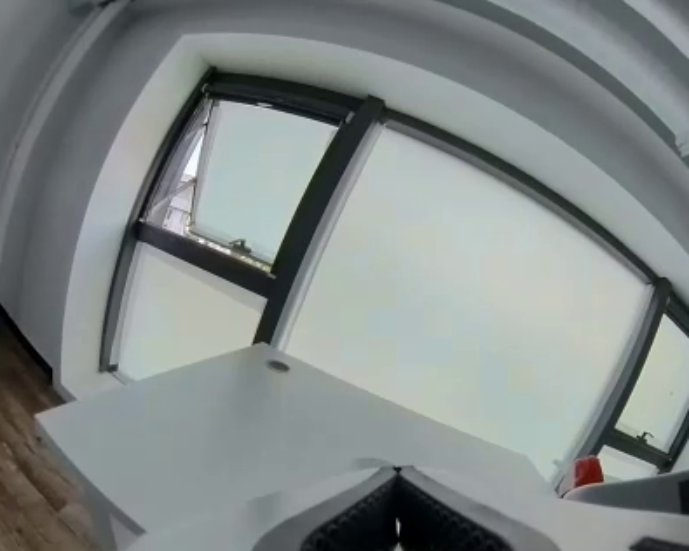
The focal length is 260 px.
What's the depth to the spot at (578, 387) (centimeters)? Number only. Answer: 82
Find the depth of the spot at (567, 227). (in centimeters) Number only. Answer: 91
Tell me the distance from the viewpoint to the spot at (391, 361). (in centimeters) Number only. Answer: 99
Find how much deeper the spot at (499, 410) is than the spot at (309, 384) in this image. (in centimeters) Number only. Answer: 31
